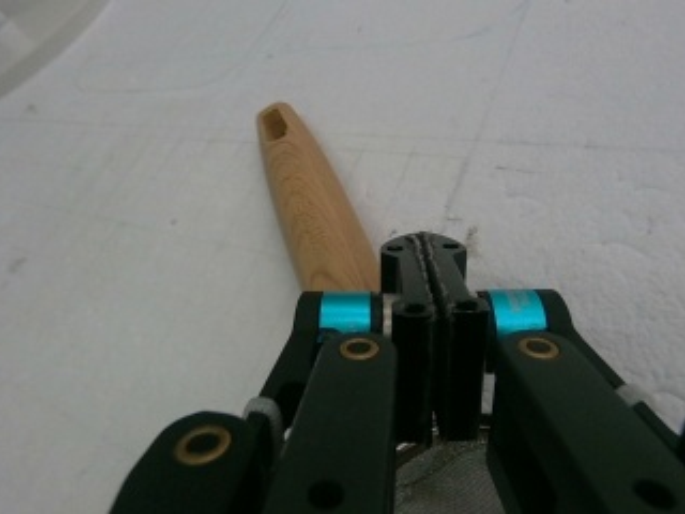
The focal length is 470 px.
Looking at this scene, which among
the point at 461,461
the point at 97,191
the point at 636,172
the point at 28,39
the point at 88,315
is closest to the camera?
the point at 461,461

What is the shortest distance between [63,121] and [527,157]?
10.26 inches

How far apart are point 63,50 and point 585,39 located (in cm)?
33.8

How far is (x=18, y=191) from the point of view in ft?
0.819

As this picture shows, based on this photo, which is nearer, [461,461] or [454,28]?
[461,461]

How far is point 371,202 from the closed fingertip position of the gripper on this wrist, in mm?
52

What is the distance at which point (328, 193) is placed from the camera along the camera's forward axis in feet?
0.474

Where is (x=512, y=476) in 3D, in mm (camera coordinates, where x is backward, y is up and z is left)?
(-69, -33, -26)

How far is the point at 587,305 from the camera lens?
4.39 inches

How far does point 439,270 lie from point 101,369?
130 mm

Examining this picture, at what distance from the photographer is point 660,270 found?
0.109 m

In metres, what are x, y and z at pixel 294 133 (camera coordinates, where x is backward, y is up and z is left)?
(-0.172, 0.045, 0.017)

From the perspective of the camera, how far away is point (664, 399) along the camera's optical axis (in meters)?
0.095

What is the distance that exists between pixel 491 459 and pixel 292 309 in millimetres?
82

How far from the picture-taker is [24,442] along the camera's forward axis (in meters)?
0.158

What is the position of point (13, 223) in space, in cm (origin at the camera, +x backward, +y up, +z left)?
(-23.4, 1.6, 15.9)

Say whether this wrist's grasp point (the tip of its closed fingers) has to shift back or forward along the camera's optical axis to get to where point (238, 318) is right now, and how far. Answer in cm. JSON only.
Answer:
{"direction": "forward", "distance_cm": 4.0}

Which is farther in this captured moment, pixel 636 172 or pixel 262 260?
pixel 262 260

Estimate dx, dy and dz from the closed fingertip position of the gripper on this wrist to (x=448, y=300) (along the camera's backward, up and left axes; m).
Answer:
(0.034, 0.001, -0.002)

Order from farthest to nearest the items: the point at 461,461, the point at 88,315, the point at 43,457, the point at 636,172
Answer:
the point at 88,315
the point at 43,457
the point at 636,172
the point at 461,461

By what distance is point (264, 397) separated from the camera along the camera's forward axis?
7.2 cm

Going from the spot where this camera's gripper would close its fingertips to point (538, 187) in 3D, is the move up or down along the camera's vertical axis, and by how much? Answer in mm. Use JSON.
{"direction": "up", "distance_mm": 29}

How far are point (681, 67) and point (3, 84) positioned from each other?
0.390 metres

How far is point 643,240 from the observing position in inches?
4.50

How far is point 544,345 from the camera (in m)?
0.070

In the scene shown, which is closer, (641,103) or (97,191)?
(641,103)

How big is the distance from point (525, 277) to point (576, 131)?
5.3 cm
